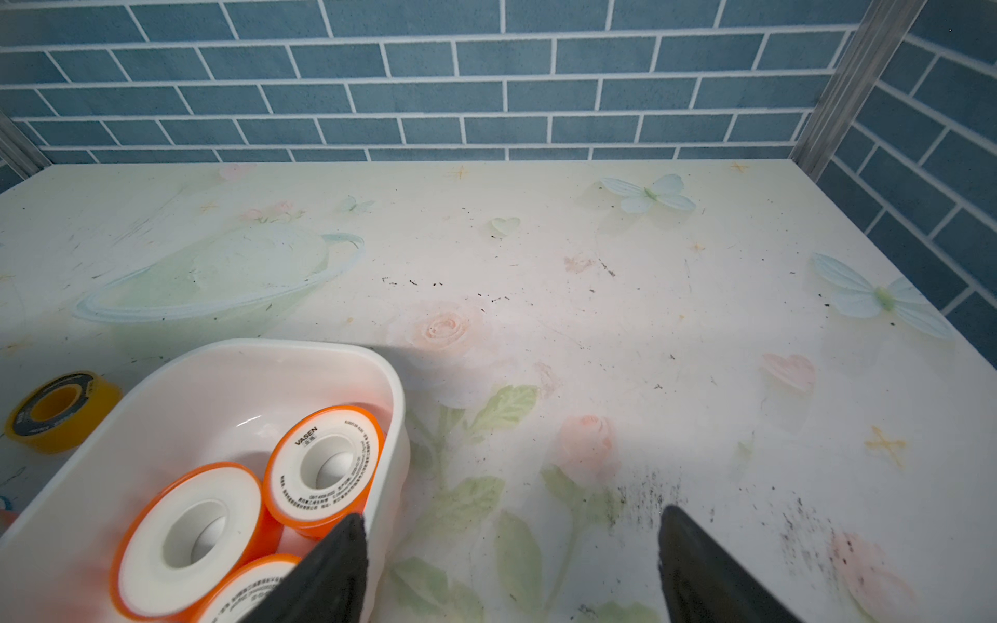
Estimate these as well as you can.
The gap between the jaw tips and the white storage box seen at (216, 407) is about 253 millimeters.
The approach-axis offset between the TCP and the white-faced orange spool seen at (327, 455) is 106 millimeters.
Measured left/right from the fingertips, the white-faced orange spool seen at (327, 455) sits 117 millimeters to the left.
